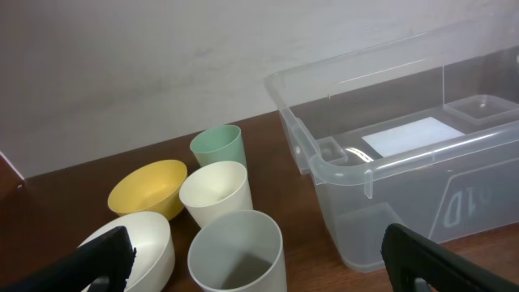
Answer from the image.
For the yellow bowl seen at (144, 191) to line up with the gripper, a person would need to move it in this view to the right.
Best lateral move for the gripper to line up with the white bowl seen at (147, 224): left.
